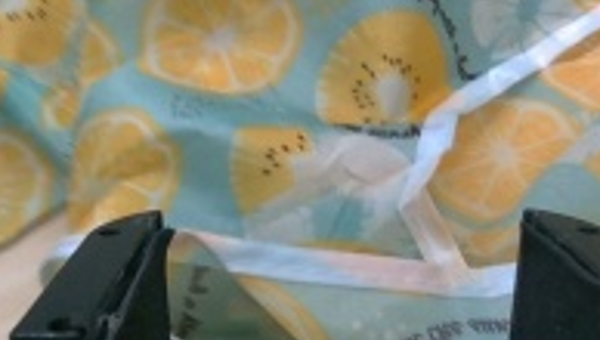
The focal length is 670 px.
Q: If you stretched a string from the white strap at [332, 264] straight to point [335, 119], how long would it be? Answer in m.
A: ~0.05 m
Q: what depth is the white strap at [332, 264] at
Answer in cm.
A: ~17 cm
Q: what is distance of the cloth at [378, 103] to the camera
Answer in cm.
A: ~20 cm
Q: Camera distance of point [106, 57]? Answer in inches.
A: ~8 in
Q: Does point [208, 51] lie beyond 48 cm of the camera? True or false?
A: false
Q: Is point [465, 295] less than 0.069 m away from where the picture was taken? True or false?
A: false
